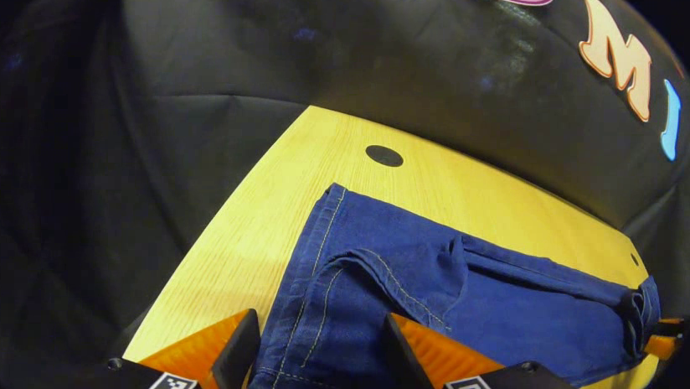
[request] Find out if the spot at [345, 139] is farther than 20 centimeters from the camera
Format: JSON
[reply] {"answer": true}
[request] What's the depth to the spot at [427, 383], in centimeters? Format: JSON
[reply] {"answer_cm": 7.1}
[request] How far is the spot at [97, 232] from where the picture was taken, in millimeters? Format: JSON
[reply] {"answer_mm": 354}
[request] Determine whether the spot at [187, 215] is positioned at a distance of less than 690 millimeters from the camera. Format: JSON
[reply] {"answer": true}
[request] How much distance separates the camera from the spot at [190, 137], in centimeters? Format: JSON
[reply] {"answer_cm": 45.3}
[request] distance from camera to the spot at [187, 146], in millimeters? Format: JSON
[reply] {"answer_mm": 459}
